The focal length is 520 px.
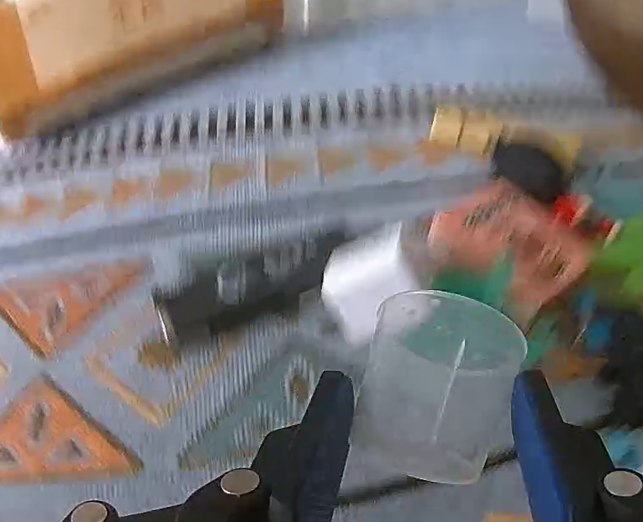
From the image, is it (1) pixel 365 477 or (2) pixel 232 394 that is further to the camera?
(2) pixel 232 394

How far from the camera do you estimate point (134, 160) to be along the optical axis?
0.844 feet

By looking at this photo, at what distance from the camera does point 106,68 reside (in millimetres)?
268

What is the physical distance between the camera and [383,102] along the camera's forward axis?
28.9 centimetres

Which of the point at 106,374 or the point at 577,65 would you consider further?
the point at 577,65

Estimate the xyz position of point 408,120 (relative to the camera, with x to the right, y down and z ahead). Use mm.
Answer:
(46, -77, 275)

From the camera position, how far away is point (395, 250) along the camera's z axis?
0.159 metres

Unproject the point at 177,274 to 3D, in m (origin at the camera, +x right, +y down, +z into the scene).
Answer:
(-0.059, 0.006, 0.207)

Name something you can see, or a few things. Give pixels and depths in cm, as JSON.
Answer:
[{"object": "tablecloth", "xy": [14, 364], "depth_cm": 17.9}]

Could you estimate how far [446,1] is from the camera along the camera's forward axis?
1.347 ft

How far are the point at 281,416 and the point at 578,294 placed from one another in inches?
4.67

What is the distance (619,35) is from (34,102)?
1.051 ft

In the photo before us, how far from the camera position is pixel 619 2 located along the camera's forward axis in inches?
12.92

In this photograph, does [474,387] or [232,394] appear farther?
[232,394]

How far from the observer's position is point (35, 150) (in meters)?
0.269

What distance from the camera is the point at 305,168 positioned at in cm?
24.8

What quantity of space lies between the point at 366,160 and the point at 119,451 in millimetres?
173

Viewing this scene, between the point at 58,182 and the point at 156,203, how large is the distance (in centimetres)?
6.6
